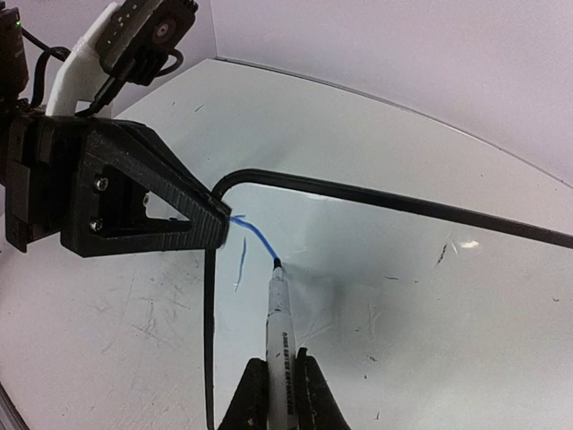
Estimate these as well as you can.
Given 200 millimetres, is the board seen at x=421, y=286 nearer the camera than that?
Yes.
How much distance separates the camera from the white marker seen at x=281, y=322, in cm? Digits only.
10.4
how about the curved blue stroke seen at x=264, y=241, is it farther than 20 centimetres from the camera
No.
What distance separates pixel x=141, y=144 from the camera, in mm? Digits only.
147
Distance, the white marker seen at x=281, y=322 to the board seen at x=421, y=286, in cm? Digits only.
6.6
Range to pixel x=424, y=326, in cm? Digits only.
12.9
